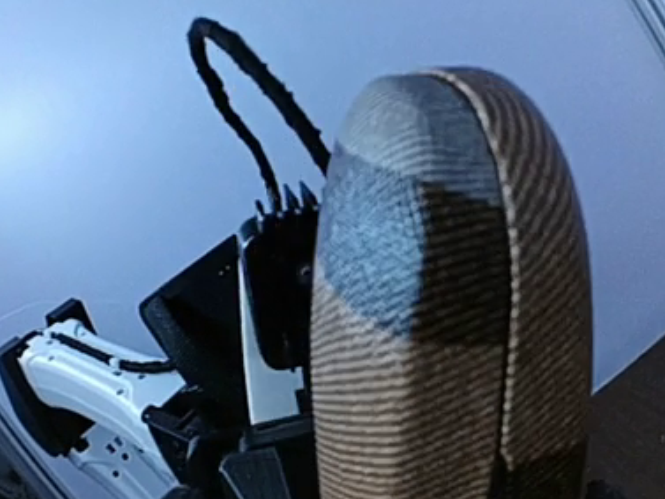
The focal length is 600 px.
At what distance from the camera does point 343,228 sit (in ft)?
0.244

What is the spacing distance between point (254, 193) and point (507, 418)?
62.6cm

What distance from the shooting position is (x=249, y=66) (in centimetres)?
65.5

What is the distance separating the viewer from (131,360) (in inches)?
15.34

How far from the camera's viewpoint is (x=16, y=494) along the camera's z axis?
3.767 feet

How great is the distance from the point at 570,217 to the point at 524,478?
3.2 centimetres

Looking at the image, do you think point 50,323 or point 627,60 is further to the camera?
point 627,60

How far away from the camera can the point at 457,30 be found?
0.667 m

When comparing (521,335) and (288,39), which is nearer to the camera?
(521,335)

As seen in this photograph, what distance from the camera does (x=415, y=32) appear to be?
2.176 feet

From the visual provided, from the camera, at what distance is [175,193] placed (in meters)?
0.669

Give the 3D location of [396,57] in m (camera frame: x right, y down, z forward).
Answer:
(0.072, -0.222, 0.666)

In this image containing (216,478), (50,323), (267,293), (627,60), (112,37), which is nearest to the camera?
(267,293)

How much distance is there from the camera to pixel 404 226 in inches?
2.49

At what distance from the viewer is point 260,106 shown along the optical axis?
661mm

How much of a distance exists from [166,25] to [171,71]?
55 mm

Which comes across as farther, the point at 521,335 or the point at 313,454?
the point at 313,454

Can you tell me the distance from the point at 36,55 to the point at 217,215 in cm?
29.9

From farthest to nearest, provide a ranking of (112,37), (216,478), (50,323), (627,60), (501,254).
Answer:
1. (627,60)
2. (112,37)
3. (50,323)
4. (216,478)
5. (501,254)

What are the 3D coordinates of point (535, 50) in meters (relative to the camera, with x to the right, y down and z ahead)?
(0.248, -0.243, 0.676)

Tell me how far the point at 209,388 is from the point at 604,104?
631 millimetres

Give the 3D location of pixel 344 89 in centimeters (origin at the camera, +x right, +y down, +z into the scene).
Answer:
(1.3, -18.3, 66.7)
